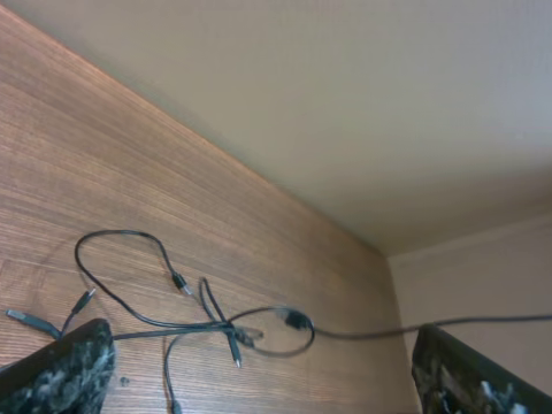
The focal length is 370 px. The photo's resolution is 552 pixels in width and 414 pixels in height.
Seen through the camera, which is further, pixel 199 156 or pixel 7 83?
pixel 199 156

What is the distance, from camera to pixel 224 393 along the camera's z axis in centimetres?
46.8

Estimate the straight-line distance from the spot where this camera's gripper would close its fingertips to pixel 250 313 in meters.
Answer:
0.484

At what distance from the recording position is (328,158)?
0.707 m

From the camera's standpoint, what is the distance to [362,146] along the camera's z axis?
683 millimetres

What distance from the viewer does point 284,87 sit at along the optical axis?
0.558 m

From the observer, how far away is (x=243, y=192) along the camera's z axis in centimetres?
65.2

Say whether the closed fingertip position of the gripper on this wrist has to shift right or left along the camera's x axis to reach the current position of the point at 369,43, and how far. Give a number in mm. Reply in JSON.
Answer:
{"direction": "right", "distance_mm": 128}

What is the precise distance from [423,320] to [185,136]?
2.629 feet

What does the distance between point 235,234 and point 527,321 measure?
2.417 feet

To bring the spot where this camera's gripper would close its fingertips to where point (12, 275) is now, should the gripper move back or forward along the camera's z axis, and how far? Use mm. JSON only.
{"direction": "forward", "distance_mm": 233}

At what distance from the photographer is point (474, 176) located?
78.3 centimetres

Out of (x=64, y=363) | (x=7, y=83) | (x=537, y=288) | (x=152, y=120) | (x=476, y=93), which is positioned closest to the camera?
(x=64, y=363)

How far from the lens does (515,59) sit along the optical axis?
537 millimetres

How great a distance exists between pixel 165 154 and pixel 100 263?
196 millimetres

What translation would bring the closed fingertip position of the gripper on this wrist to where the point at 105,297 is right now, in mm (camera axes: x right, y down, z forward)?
(-178, 62, 294)

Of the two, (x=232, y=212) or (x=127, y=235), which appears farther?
(x=232, y=212)

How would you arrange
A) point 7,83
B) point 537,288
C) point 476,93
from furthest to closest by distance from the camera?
1. point 537,288
2. point 476,93
3. point 7,83

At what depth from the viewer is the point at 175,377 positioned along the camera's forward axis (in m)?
0.422

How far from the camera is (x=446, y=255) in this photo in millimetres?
1032

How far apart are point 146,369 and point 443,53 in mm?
553

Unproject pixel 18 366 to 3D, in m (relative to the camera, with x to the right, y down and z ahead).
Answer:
(-0.046, 0.029, 0.065)

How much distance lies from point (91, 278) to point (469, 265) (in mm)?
929

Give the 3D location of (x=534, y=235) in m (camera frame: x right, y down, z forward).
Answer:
(0.635, 0.069, 0.922)

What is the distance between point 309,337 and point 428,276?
52.7cm

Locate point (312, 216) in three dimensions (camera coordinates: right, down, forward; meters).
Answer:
(0.079, 0.022, 0.826)

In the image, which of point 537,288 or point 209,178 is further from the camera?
point 537,288
